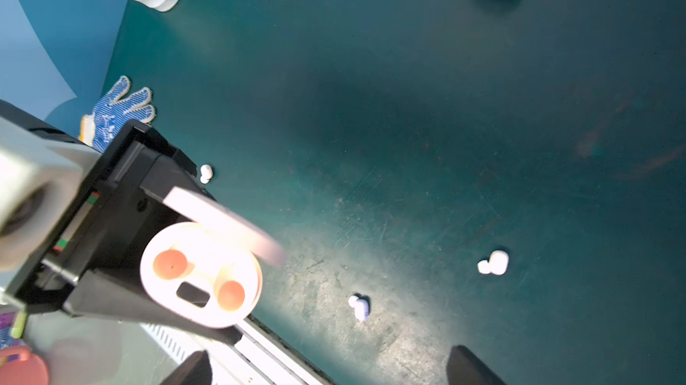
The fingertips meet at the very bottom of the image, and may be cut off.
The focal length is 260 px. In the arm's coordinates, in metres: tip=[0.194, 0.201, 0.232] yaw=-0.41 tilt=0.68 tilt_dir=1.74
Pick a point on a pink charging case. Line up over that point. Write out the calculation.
Pink charging case: pixel (204, 278)
Spot straight below the gripper: (396, 276)
Offset right in the picture ≈ -0.056 m
Offset up in the picture ≈ 0.025 m
Picture right, in the arm's axes = (cos(yaw), sin(yaw)) = (cos(-0.41), sin(-0.41)) = (0.917, -0.399)
Picture up, in the arm's axes = (-sin(yaw), cos(yaw)) = (0.399, 0.917)
Move = offset right * picture right + offset up * picture up = -0.056 * (0.917, -0.399) + 0.025 * (0.399, 0.917) = (-0.041, 0.045) m
Goal = tip + move = (0.194, 0.201) + (-0.041, 0.045) = (0.153, 0.246) m
Length of the move = sqrt((-0.041)^2 + 0.045^2) = 0.061 m
Lined up already (within 0.02 m)? 0.061 >= 0.02, so no
